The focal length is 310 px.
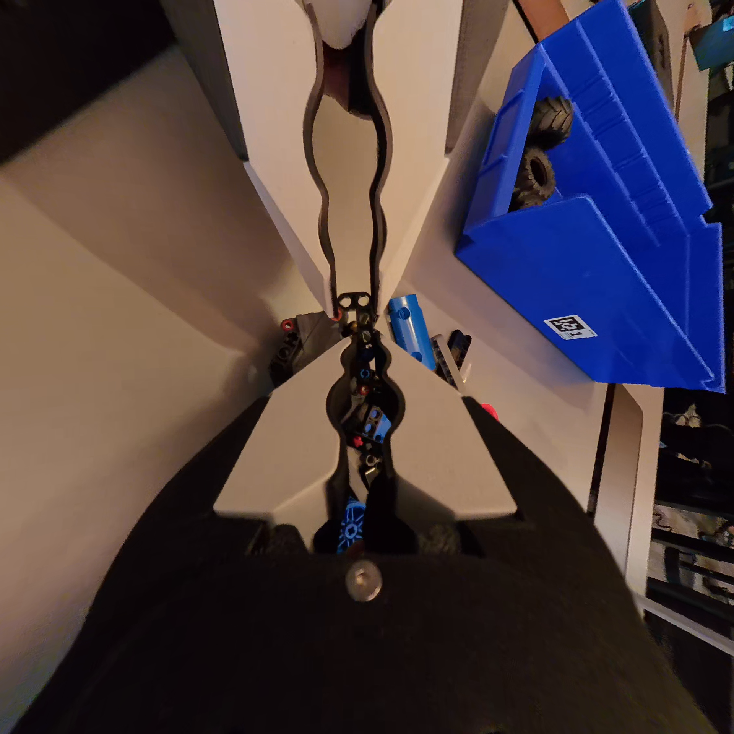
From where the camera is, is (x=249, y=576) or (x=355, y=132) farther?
(x=355, y=132)

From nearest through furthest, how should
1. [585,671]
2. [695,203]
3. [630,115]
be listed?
[585,671], [630,115], [695,203]

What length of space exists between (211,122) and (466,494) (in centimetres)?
21.7

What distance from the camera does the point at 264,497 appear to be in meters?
0.07

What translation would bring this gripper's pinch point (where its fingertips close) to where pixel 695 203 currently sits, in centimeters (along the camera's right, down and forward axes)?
(36.0, -16.4, 18.5)

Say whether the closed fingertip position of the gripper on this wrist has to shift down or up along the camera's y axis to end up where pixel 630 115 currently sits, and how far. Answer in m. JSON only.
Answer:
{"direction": "up", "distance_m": 0.221}

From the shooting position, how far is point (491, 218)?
0.21m

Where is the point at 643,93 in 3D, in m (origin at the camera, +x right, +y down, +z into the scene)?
(0.245, -0.243, 0.273)

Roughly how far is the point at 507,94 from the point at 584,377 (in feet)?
0.98

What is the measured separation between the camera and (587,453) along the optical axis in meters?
0.35

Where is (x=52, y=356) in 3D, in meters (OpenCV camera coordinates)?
(-0.128, -0.004, 0.126)

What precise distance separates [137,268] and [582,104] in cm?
39.6

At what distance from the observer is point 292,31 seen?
83 mm

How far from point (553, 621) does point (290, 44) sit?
140mm

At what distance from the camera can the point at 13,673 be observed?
112mm

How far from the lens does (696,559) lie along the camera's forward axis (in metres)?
2.29

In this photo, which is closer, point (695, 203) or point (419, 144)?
point (419, 144)

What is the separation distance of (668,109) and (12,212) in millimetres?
476

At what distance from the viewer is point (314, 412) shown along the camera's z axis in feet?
0.29

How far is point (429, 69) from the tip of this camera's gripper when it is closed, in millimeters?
97

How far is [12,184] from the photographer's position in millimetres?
124

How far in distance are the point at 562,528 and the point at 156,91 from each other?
24.1 centimetres

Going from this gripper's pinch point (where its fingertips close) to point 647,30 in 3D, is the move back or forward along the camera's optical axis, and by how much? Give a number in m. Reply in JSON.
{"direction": "forward", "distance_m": 0.205}

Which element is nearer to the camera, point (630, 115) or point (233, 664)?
point (233, 664)

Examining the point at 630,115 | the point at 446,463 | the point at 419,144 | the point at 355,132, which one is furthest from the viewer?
the point at 630,115

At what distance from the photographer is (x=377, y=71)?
90mm

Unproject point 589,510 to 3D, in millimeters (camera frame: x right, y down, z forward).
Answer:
(249, 161, 345)
